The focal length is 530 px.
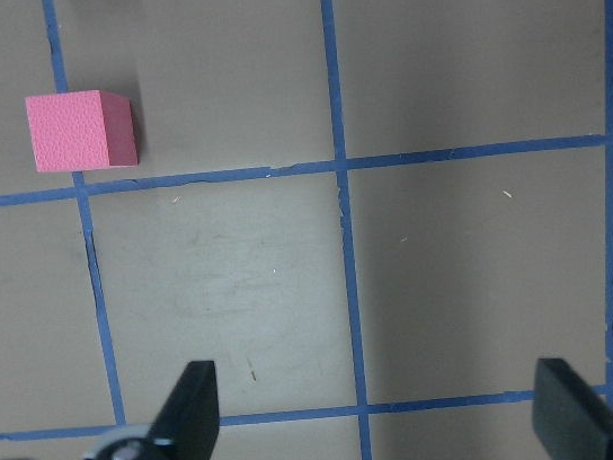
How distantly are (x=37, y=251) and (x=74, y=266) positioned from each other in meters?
0.04

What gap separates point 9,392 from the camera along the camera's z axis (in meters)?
0.53

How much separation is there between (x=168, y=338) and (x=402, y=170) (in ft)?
0.89

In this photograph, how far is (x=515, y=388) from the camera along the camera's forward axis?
0.49 metres

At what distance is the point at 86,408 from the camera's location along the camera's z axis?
0.53m

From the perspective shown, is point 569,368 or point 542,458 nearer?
point 569,368

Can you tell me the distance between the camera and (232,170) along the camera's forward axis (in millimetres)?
481

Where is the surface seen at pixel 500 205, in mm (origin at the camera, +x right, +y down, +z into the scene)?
(175, -22, 467)

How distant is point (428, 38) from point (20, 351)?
1.575 feet

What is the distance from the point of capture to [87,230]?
500 mm

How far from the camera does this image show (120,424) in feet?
1.74

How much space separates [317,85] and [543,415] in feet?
1.24

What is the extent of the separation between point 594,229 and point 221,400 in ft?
1.27

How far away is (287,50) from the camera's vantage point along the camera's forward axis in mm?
461

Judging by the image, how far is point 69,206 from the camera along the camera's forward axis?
0.50 meters

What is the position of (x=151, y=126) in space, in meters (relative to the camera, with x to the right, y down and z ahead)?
(-0.138, -0.092, 0.481)

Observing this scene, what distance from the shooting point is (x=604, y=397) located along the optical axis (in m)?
0.49

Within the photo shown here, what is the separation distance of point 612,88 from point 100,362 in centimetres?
53.3

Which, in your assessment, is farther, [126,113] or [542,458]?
[542,458]

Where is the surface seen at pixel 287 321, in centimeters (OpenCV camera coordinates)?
(-1.7, 8.7, 50.0)

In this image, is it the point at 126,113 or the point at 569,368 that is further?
the point at 126,113

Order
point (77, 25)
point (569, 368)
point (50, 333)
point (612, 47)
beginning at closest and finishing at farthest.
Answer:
1. point (569, 368)
2. point (612, 47)
3. point (77, 25)
4. point (50, 333)

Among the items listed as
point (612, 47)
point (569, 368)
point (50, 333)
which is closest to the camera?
point (569, 368)
